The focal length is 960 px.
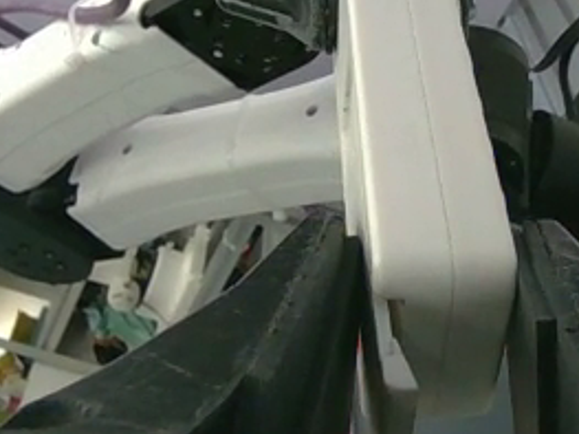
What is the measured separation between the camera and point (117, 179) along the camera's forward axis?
0.549 metres

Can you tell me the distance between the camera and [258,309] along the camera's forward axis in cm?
10.4

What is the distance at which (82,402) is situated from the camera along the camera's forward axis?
8.0 centimetres

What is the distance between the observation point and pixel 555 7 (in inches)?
26.77

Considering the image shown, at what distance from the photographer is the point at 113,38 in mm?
440

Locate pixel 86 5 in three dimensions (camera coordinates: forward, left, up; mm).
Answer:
(461, 93, 100)

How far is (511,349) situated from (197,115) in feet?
1.341

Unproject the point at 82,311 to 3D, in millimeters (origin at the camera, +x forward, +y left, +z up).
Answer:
(3346, 658, -300)

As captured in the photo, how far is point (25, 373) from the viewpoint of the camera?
136.29 inches

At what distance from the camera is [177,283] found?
5.322 feet

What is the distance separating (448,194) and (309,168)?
0.369m

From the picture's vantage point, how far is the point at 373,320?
5.01 inches

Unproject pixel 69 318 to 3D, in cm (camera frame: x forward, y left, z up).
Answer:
(334.4, 69.9, -32.0)

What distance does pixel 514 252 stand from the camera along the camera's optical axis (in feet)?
0.406

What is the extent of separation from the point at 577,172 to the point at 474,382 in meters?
0.367
